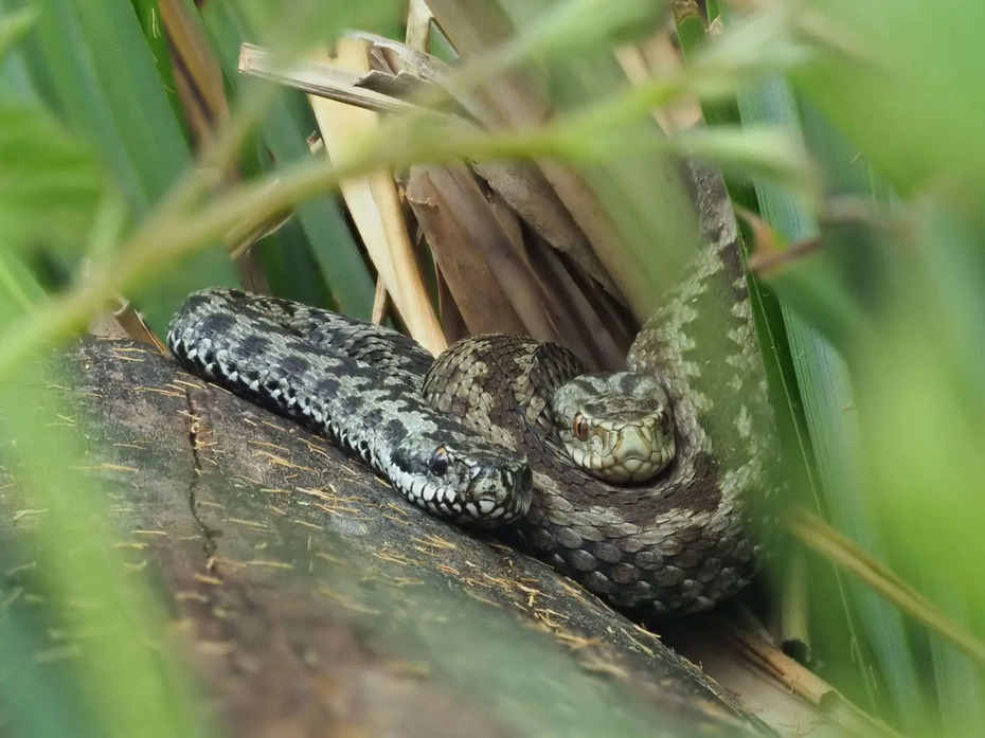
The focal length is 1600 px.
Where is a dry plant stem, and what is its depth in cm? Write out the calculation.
Position in the image: (378, 207)
Opposite edges: (340, 41), (432, 353)
Apparent span = sqrt((432 - 340)^2 + (353 - 41)^2) = 325 px
True span ≈ 6.7 cm
Depth = focal length * true span / apparent span = 1600 * 6.7 / 325 = 33.0 cm
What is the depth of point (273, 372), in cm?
32.1
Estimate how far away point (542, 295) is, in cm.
32.7
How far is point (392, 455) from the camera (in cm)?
29.4
